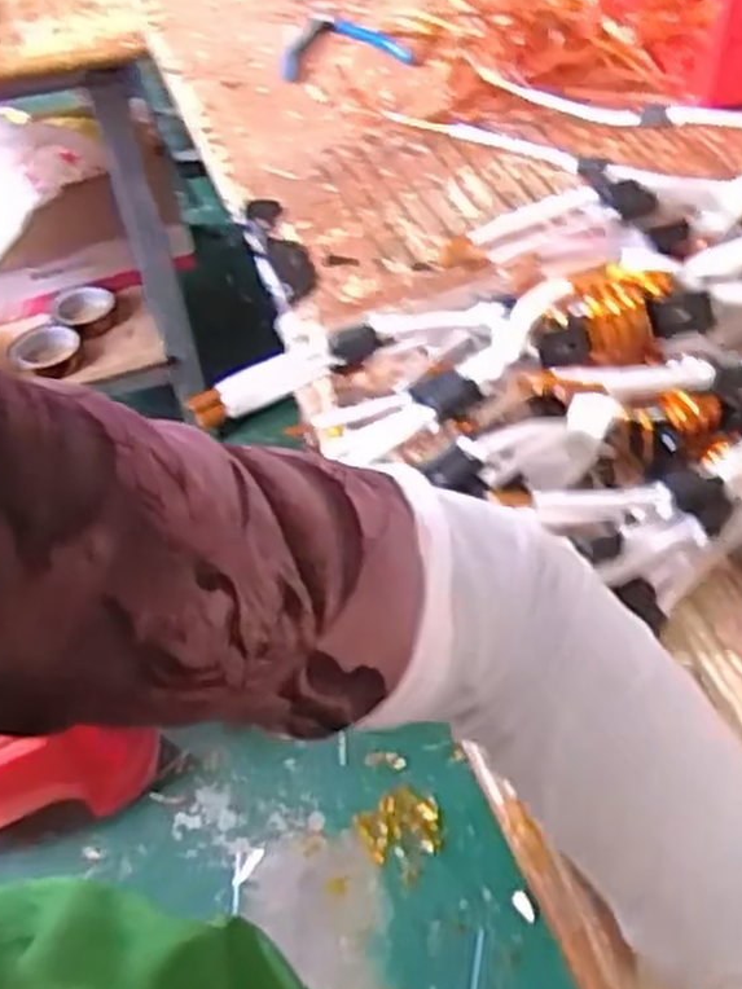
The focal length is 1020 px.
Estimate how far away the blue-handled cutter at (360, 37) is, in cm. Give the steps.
Edge pixels: (282, 67), (412, 49)
Physical size parallel to the image plane ≈ 12.7 cm
Size in the image = √((412 - 282)² + (67 - 49)²) = 131 px
Distance = focal length · physical size / size in the image = 1020 · 12.7 / 131 = 98.9 cm
